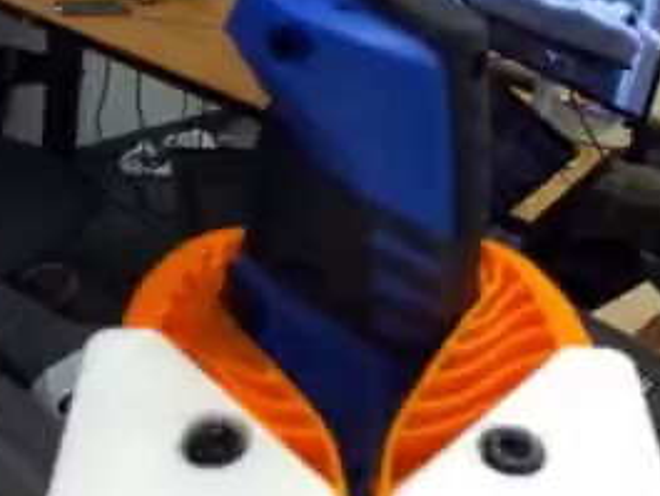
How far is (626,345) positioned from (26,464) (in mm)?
548

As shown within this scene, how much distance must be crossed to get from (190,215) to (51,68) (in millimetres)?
1077

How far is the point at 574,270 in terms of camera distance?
2541 millimetres

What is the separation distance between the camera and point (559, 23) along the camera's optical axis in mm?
1406

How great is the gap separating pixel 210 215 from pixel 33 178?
966 mm

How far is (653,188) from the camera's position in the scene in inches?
105.77

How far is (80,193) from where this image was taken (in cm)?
183.5

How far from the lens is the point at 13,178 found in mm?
1830

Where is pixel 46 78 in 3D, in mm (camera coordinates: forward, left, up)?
(1926, 606, 363)

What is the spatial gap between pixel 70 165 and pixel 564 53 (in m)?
1.048

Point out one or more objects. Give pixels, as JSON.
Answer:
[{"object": "screwdriver", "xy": [359, 200]}]

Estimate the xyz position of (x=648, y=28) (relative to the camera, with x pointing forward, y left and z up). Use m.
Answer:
(1.294, -0.460, 0.317)

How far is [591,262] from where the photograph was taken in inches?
102.05

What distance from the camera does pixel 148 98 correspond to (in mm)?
2929

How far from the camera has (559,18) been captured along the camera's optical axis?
1405 mm
